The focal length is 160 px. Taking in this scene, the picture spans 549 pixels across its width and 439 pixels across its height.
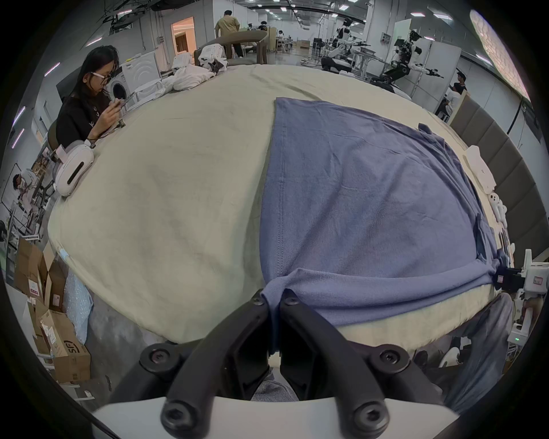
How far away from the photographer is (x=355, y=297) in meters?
0.128

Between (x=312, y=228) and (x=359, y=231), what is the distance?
57mm

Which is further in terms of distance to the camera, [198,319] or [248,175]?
[248,175]

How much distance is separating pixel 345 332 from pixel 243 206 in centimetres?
17.4

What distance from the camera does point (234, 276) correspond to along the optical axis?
145 mm

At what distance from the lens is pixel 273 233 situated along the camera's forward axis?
0.161 meters

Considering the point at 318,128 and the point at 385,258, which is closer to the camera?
the point at 385,258

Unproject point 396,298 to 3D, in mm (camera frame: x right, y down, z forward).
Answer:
(130, 84, 128)

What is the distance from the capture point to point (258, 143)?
23.7 cm

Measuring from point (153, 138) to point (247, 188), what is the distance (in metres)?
0.277

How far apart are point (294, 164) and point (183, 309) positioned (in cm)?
22.0

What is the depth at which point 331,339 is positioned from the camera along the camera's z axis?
54 mm

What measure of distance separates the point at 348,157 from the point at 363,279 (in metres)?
0.182

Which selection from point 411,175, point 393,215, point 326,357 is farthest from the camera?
point 411,175

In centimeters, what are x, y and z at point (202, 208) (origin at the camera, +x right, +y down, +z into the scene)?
(-8.5, -1.4, 17.8)

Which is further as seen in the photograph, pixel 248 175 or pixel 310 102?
pixel 310 102

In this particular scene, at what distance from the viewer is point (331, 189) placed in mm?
191

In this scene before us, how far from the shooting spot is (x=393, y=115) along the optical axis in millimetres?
371

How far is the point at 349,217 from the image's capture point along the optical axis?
176 millimetres

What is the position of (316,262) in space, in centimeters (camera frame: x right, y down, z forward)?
(4.0, 4.2, 15.1)

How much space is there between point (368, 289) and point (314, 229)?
8.4 centimetres

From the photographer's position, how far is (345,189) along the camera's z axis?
0.646 ft

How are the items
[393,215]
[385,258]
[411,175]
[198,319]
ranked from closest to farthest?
1. [198,319]
2. [385,258]
3. [393,215]
4. [411,175]
